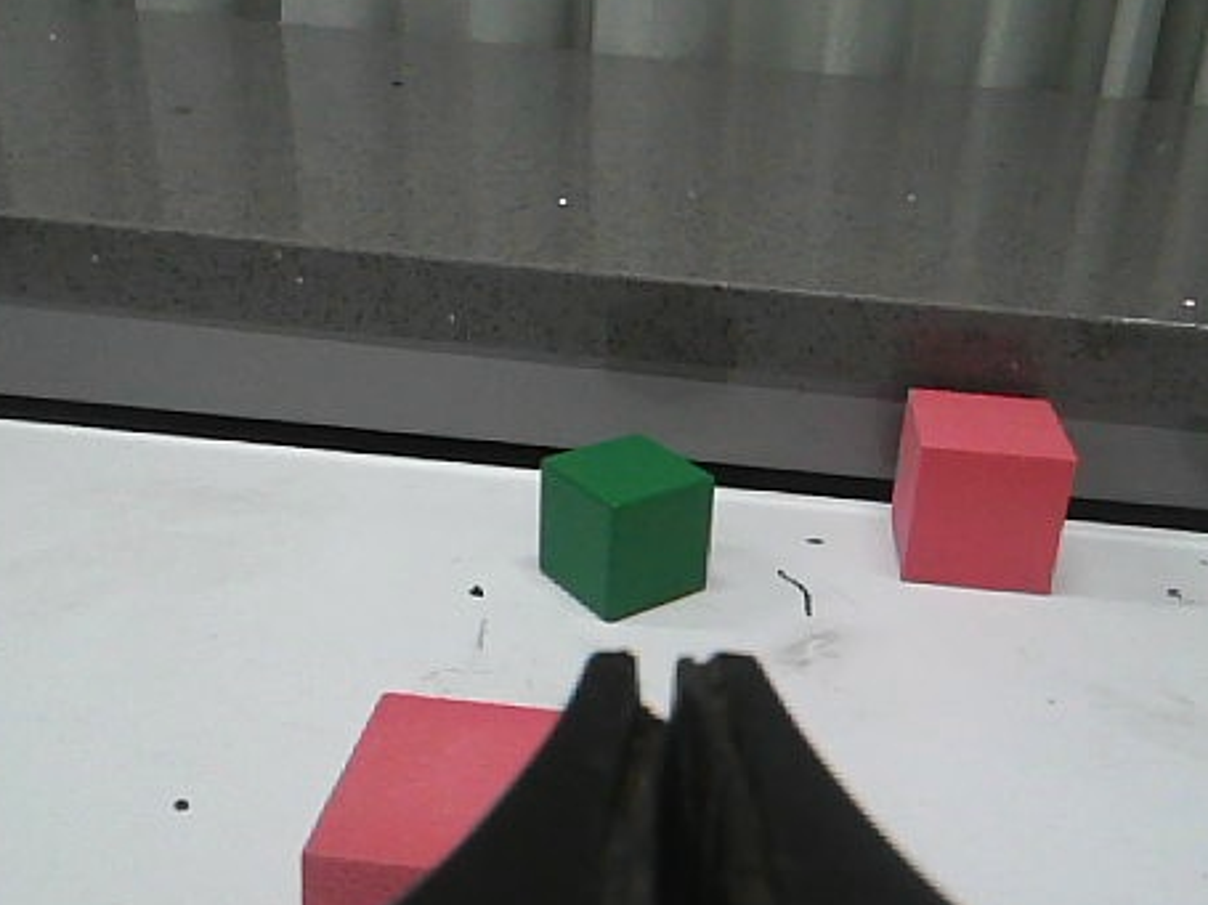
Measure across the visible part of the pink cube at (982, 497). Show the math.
Real span ≈ 7.9 cm
Opposite edges: (974, 584), (993, 397)
Span in pixels = √((993 - 974)² + (584 - 397)²) = 188 px
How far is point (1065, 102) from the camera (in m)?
1.06
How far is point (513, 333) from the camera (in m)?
0.57
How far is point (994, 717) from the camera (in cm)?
44.0
